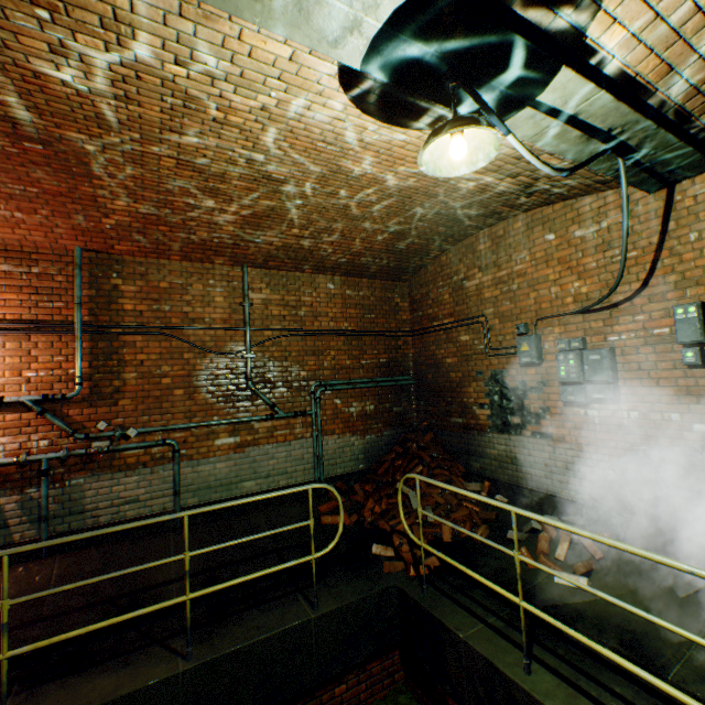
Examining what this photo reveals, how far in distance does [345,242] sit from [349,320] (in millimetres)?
1618

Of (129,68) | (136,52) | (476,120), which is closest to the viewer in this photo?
(476,120)

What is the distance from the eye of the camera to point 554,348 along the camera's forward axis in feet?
15.9

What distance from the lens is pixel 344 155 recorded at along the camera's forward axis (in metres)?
3.56

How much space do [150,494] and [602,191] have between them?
23.5 ft

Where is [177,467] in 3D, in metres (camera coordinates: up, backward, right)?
(-1.69, -5.18, -2.57)

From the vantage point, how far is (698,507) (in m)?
3.53

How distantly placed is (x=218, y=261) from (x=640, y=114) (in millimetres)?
5325

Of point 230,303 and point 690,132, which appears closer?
point 690,132

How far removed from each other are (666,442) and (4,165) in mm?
7350

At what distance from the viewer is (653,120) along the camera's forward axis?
272 cm

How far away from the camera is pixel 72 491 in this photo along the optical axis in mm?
4652

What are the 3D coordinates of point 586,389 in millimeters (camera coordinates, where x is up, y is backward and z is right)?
(-450, -4301, 2856)

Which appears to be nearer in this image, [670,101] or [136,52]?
[136,52]

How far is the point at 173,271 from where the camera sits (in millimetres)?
5477

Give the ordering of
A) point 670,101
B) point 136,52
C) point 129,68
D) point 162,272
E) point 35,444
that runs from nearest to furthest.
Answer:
point 136,52 < point 129,68 < point 670,101 < point 35,444 < point 162,272

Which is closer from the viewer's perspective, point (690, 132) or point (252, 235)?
point (690, 132)

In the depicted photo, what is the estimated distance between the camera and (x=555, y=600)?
11.6ft

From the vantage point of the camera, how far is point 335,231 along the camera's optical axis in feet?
17.8

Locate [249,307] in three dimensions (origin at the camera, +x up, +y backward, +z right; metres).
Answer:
(0.76, -5.99, -1.75)

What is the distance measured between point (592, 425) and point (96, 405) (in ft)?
21.5

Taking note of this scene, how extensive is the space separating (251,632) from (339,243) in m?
5.19

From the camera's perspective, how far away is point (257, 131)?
3.15 metres
